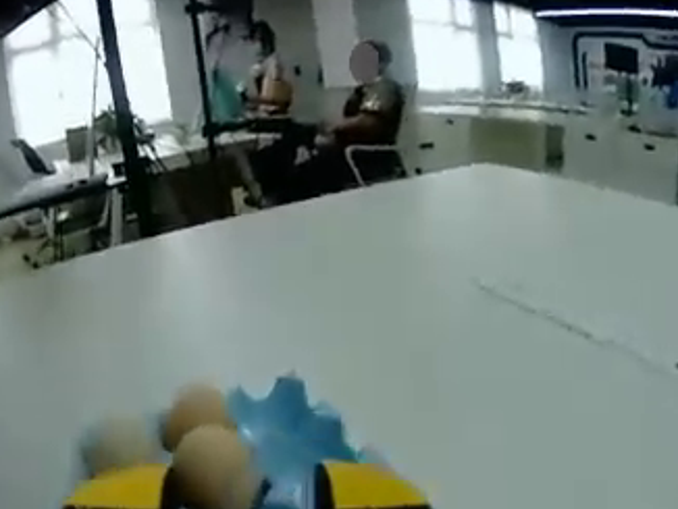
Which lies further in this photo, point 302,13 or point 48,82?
point 302,13

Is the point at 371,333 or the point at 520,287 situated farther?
the point at 520,287

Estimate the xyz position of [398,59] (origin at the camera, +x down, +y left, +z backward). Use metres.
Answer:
(-2.076, -0.711, -4.351)

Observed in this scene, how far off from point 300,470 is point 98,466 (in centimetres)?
10.7

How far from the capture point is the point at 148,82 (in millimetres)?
4009

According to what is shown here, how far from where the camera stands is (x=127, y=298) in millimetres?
465

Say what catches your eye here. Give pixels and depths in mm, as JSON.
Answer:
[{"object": "blue egg tray", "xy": [283, 418], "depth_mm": 249}]

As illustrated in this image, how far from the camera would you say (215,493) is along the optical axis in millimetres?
165

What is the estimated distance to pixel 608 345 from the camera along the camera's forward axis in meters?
0.326

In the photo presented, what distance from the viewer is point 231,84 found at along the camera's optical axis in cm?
175.2

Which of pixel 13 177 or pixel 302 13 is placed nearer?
pixel 13 177

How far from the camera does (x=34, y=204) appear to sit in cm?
62.9

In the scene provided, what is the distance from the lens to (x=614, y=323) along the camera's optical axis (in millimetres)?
356

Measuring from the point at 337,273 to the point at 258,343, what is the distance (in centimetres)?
16.0

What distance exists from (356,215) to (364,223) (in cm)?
4.5

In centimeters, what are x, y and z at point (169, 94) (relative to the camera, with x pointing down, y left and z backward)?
(-175.0, 175.7, -421.4)

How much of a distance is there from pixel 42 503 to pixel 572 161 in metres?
2.850

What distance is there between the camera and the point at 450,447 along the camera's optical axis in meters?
0.246
